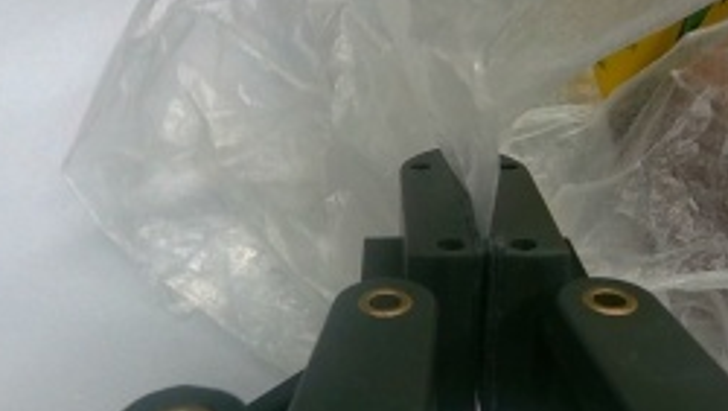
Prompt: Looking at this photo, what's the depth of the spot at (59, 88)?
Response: 17.1 cm

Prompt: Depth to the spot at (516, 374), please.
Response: 8.2 cm

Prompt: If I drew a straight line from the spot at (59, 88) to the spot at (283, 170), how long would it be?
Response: 6.5 cm

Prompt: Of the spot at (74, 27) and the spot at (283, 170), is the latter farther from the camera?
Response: no

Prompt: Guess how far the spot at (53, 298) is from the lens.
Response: 14.0 cm

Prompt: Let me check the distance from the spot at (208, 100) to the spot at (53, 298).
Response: 6.1 cm

